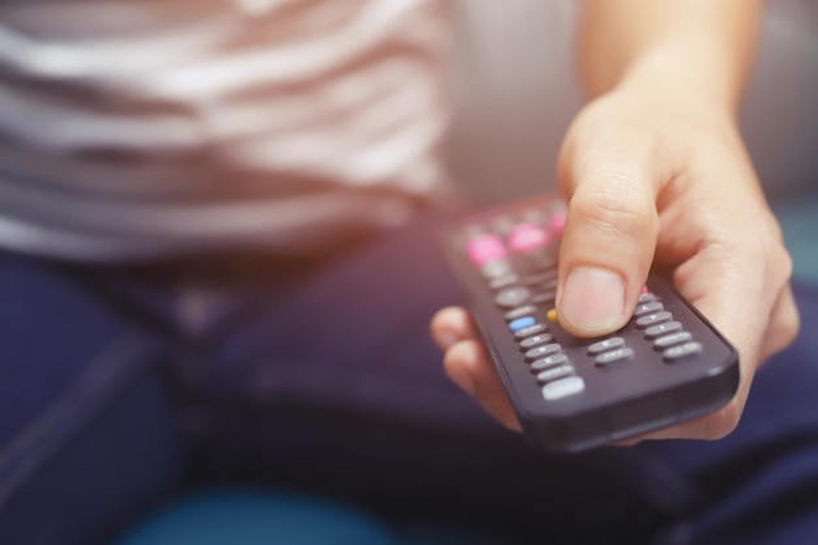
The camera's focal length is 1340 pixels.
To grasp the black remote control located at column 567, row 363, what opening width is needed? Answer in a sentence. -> The black remote control located at column 567, row 363 has a width of 4.6 cm.
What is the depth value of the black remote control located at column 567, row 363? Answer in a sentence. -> Looking through the camera, the black remote control located at column 567, row 363 is about 30.5 cm away.
